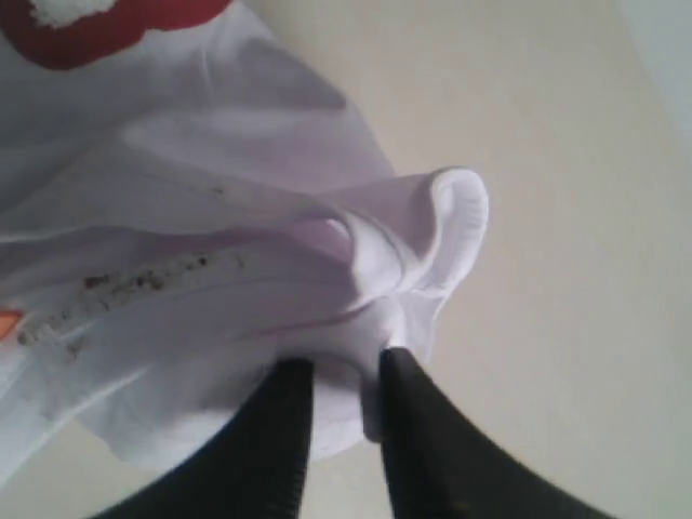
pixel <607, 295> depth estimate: 36.8 centimeters
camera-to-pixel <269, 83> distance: 21.8 centimeters
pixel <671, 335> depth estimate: 41.4 centimeters
